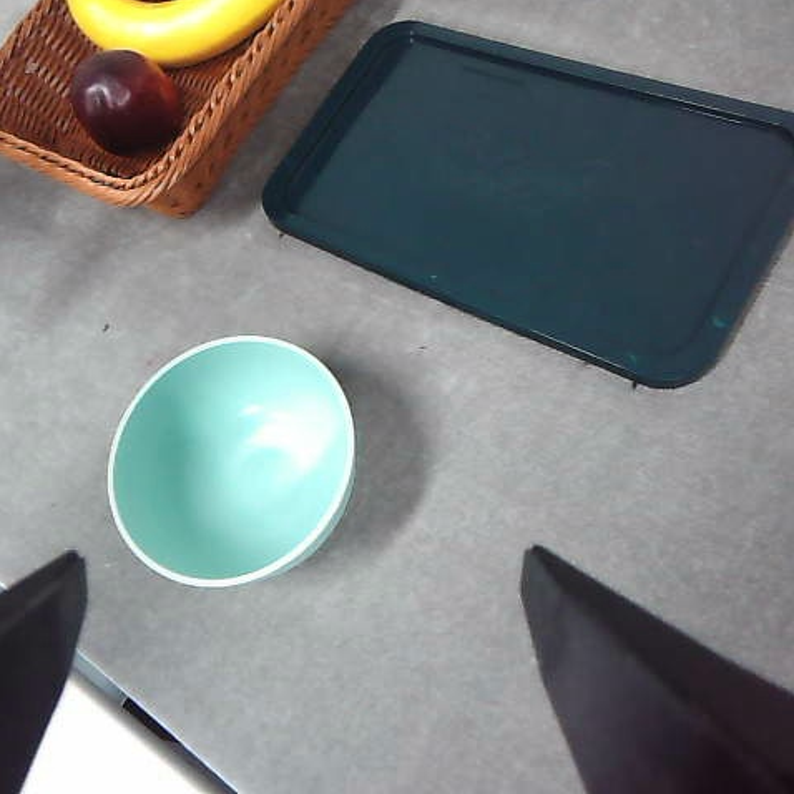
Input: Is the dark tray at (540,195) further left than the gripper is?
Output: Nope
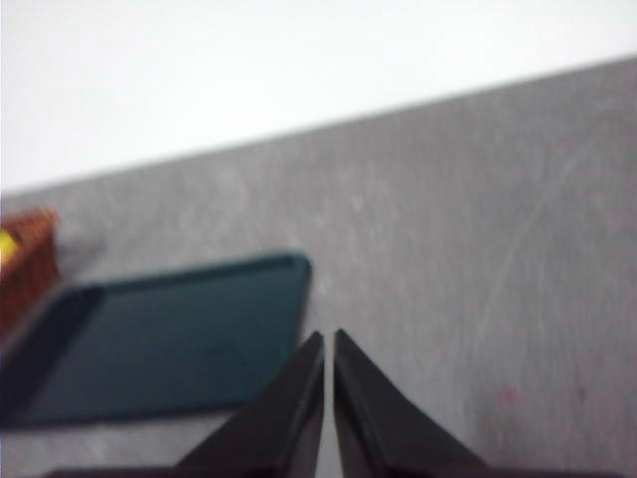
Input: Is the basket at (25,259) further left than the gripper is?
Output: Yep
